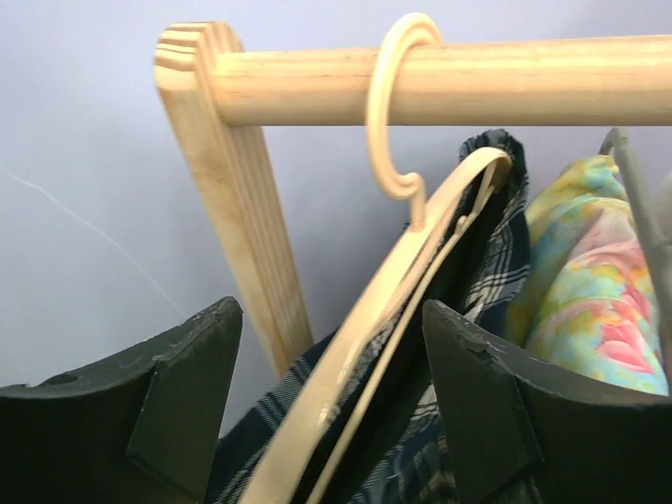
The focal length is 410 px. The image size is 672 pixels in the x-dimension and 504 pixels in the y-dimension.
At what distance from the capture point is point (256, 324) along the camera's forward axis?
24.3 centimetres

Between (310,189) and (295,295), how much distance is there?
137 mm

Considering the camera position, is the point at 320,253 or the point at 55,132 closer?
the point at 55,132

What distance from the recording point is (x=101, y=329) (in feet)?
1.34

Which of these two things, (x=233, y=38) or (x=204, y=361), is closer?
(x=204, y=361)

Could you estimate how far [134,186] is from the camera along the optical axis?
1.051ft

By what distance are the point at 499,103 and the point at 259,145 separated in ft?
0.37

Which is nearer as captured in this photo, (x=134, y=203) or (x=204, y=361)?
(x=204, y=361)

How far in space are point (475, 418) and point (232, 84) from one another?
0.450ft

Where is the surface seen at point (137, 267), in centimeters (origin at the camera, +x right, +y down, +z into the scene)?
(-18.3, 1.0, 37.2)

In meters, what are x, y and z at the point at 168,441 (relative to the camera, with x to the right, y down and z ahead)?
(-0.036, 0.040, 0.087)

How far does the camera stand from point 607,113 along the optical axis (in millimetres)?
132

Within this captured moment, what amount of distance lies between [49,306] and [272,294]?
269 millimetres

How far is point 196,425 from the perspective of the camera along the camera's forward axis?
0.341 ft

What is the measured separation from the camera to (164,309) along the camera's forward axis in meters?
0.42

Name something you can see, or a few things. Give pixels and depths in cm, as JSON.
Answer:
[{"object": "wooden rail", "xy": [504, 79], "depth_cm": 13.2}]

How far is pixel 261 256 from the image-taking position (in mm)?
212

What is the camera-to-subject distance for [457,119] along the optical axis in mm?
144
